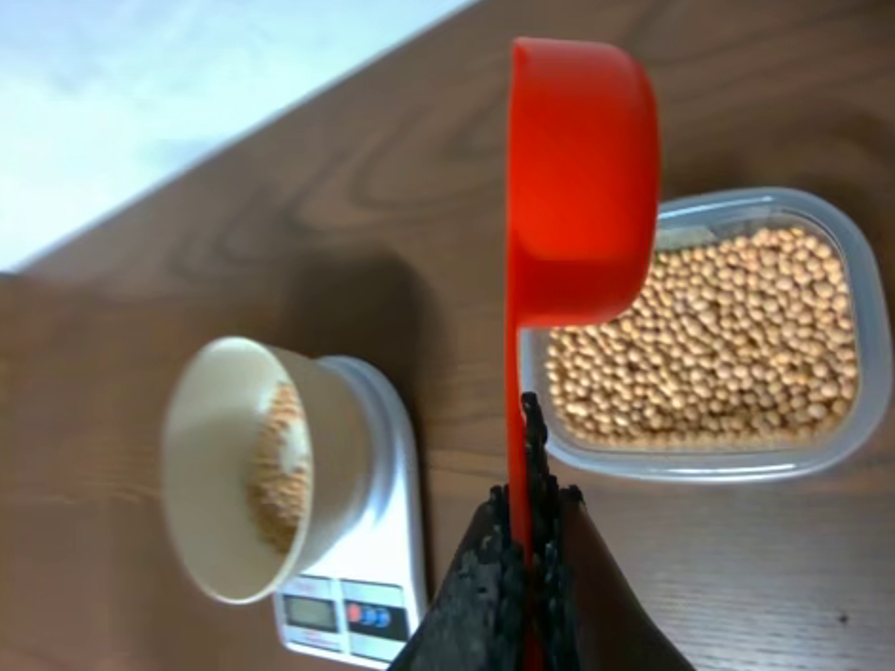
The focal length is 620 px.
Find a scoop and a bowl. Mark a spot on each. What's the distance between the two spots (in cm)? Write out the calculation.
Scoop: at (563, 185), depth ≈ 10.9 cm
Bowl: at (234, 375), depth ≈ 44.5 cm
Difference in the image plane ≈ 21.9 cm
Depth difference = 44.5 − 10.9 = 33.6 cm
Distance = √(difference in the image plane² + depth difference²) = √(21.9² + 33.6²) = 40.1 cm
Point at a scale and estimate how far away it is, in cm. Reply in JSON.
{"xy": [352, 603], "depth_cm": 44.1}
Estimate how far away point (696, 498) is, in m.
0.33
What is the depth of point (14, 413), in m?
0.89
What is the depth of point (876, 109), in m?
0.29
